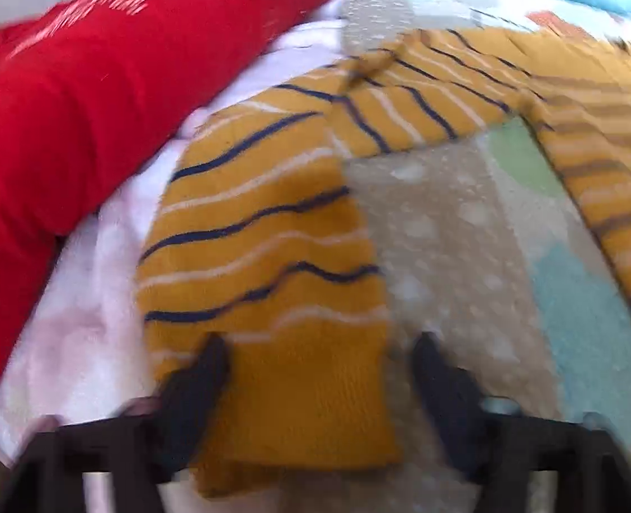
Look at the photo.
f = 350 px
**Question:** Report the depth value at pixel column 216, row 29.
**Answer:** Approximately 0.253 m.

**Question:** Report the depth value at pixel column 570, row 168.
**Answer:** Approximately 0.146 m.

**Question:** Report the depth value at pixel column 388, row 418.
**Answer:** Approximately 0.100 m.

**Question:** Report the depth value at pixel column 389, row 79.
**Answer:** Approximately 0.222 m.

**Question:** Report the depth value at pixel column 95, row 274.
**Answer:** Approximately 0.173 m.

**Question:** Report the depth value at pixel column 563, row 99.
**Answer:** Approximately 0.186 m.

